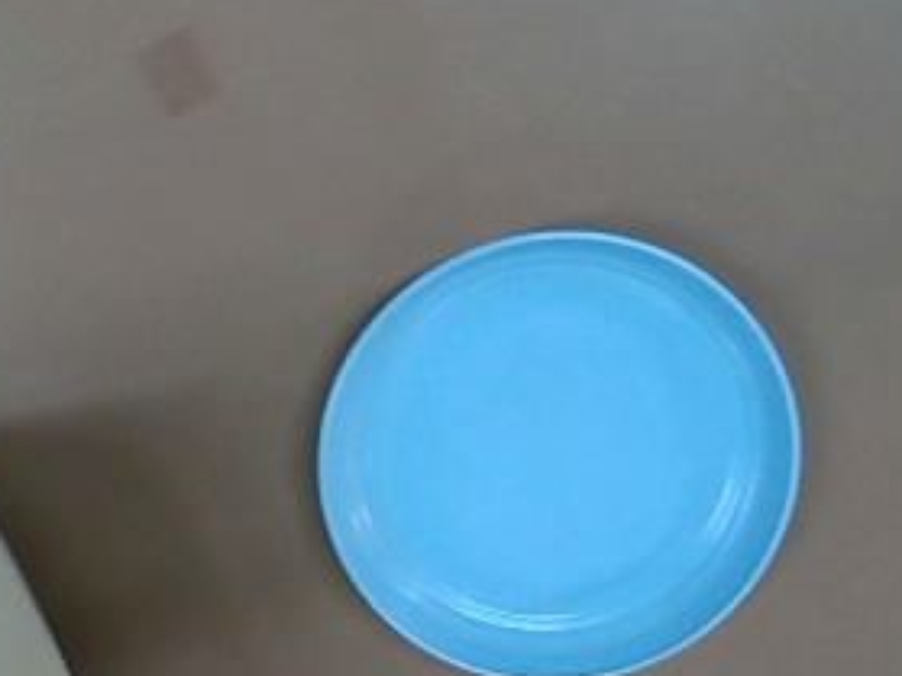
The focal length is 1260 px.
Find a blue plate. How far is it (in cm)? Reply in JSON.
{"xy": [560, 441], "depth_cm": 53.8}
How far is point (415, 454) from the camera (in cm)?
54.3
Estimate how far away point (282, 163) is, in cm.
52.2
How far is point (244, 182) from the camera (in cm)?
52.6
